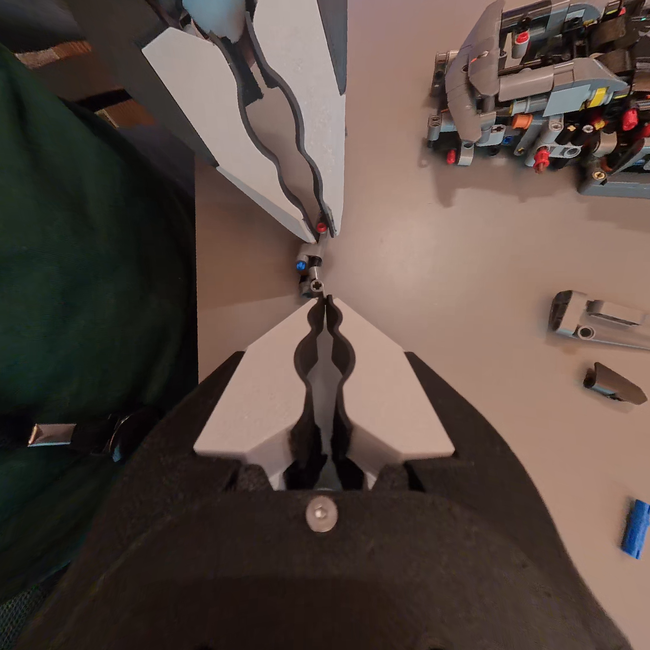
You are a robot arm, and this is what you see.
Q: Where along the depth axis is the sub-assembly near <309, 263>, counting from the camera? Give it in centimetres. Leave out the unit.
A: 16.0
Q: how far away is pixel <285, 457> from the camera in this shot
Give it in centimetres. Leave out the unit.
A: 7.1
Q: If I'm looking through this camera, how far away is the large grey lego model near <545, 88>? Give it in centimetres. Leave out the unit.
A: 14.2
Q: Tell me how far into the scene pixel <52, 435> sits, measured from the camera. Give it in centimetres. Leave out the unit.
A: 11.5
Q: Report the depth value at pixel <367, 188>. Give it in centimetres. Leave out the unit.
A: 19.2
